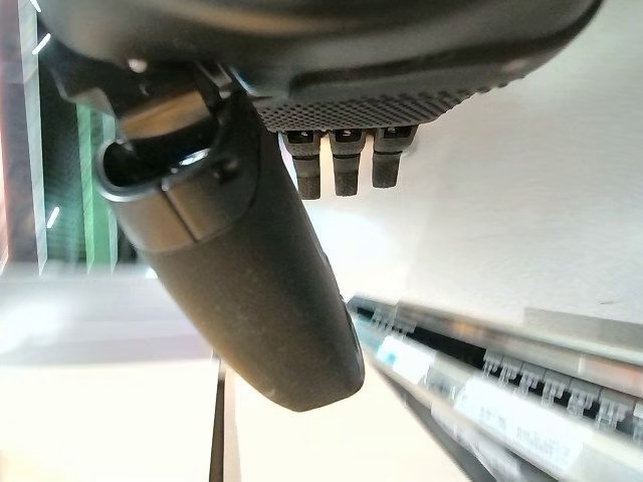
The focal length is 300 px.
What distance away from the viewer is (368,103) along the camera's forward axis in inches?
2.63

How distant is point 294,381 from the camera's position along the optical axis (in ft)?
0.266

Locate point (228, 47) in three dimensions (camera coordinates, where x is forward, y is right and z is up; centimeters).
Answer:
(4.5, -1.4, 3.1)

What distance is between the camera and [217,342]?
0.073 m

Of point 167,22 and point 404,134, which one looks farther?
point 404,134

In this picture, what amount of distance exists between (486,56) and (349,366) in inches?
3.16

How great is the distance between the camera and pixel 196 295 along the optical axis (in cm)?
6.3

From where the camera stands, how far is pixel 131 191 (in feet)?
0.170

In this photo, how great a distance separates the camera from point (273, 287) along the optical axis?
0.213 ft

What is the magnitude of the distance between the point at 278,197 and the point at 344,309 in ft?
0.134

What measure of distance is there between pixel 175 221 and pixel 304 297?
1.26 inches

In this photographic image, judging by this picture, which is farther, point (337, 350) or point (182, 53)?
point (337, 350)

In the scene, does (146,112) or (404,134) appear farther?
(404,134)

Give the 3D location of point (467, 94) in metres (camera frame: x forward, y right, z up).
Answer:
(0.063, 0.030, 0.032)

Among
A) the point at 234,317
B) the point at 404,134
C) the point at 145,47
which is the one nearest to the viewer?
the point at 145,47

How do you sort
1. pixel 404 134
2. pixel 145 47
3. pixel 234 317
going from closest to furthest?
pixel 145 47 < pixel 234 317 < pixel 404 134

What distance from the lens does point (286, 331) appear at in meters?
0.071

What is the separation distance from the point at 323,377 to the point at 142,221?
2.36 inches

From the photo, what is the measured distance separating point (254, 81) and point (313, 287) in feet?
0.143

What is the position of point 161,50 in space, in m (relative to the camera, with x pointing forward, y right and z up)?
(0.045, -0.024, 0.030)

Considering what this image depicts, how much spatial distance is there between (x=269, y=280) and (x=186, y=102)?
35 millimetres

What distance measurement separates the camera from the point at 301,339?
0.074 m

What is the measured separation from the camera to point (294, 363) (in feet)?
0.253
